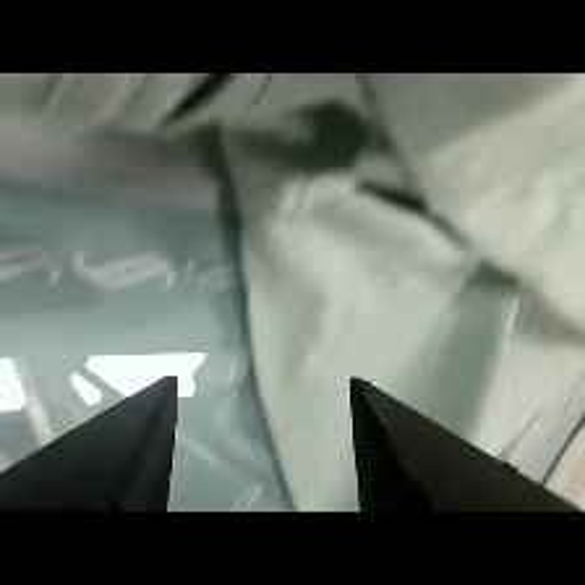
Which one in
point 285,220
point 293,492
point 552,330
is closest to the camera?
point 285,220

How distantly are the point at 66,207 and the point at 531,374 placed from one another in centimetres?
38.6

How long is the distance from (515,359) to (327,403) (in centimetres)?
18.8

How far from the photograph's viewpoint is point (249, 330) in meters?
0.221

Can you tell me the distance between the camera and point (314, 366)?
10.24 inches

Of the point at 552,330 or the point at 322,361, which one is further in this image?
the point at 552,330

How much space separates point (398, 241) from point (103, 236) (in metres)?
0.132

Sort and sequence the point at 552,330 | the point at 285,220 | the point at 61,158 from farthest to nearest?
the point at 552,330 > the point at 285,220 > the point at 61,158

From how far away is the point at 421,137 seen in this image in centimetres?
23.1

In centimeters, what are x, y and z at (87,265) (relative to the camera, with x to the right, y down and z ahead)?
(-4.9, -1.0, 16.5)

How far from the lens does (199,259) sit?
0.190 meters

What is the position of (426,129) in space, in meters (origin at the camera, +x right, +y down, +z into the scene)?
(0.057, -0.064, 0.230)

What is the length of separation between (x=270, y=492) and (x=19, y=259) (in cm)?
17.5

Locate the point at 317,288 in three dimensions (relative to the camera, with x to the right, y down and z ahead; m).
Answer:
(0.017, -0.005, 0.236)

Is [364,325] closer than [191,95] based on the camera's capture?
No

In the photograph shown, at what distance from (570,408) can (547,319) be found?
196 millimetres

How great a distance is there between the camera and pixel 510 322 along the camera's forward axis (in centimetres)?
37.6

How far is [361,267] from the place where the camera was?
247mm

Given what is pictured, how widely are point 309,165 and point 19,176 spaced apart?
9.2 centimetres

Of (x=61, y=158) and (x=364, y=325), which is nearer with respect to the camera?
(x=61, y=158)

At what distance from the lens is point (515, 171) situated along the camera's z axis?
28.9cm

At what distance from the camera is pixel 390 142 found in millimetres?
221

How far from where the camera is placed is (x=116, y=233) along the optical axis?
166 millimetres
